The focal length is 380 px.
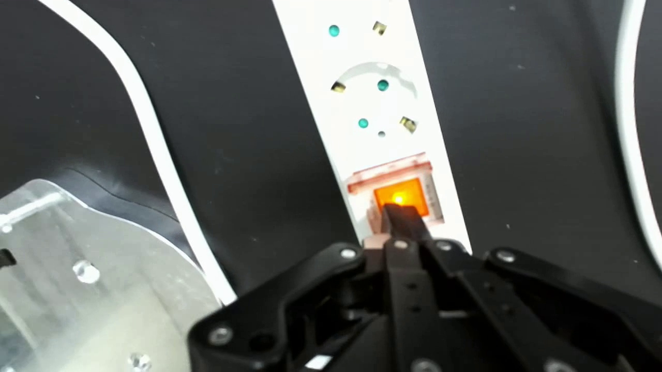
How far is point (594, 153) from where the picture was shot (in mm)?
192

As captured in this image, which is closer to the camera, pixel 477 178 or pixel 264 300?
pixel 264 300

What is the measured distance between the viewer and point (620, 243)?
0.21m

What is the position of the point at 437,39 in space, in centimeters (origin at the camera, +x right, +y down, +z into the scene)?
(5.0, -7.1, 18.1)

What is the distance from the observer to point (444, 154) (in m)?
0.20

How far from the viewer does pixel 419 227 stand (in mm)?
146

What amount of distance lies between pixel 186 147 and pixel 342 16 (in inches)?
4.32

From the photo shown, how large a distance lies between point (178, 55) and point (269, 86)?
0.05 metres

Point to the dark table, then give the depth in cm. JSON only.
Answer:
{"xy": [253, 129], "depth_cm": 20.5}

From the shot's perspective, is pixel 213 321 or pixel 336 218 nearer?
pixel 213 321

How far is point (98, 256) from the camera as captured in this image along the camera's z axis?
8.73 inches

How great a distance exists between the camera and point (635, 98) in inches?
7.12

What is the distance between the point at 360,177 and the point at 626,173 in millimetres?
135

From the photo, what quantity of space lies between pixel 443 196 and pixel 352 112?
0.07m

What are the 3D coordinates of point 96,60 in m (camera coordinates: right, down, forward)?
(-0.125, -0.068, 0.201)

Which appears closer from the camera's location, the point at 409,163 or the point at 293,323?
the point at 293,323

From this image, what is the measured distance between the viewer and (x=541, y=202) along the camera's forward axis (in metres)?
0.20

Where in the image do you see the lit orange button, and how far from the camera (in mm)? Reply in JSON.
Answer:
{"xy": [412, 192], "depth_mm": 186}

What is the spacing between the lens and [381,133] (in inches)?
7.78

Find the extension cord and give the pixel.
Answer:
[375,106]
